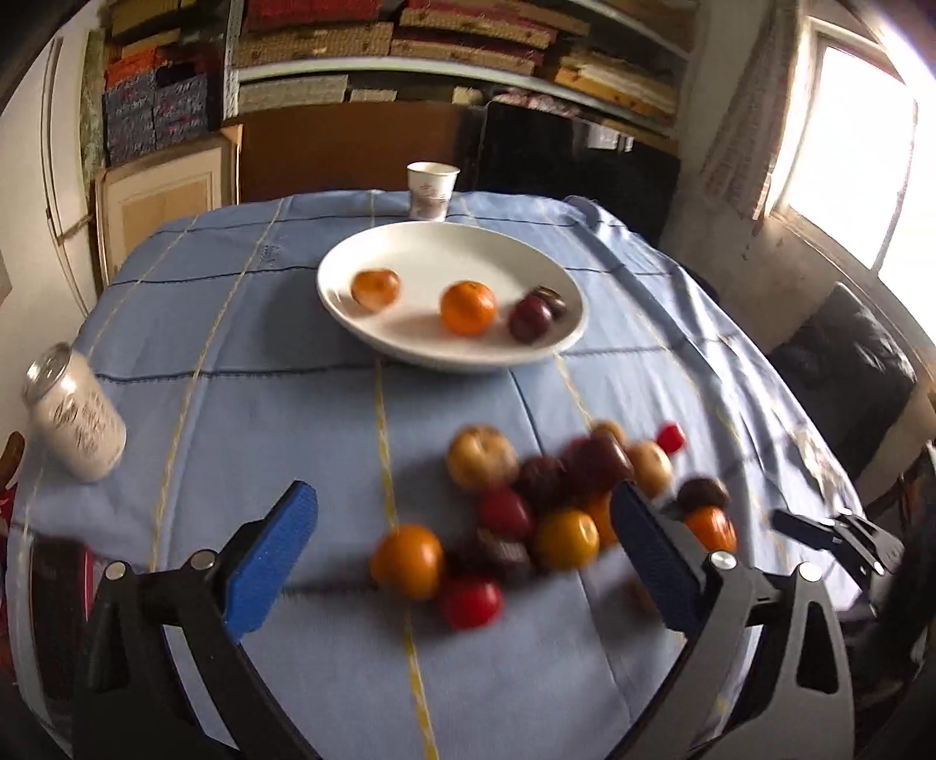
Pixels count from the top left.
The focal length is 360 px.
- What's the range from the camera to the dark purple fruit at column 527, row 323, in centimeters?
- The distance from the camera to the dark purple fruit at column 527, row 323 is 29.3 centimeters.
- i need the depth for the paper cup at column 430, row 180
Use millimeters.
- The depth of the paper cup at column 430, row 180 is 439 millimeters.
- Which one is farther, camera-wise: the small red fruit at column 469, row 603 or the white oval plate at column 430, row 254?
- Of the small red fruit at column 469, row 603 and the white oval plate at column 430, row 254, the one sitting further away is the white oval plate.
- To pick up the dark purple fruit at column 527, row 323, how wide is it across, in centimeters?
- A grasp on the dark purple fruit at column 527, row 323 requires a jaw opening of about 4.0 centimeters.
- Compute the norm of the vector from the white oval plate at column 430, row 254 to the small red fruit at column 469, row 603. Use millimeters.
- Taking depth into account, the white oval plate at column 430, row 254 and the small red fruit at column 469, row 603 are 361 millimeters apart.
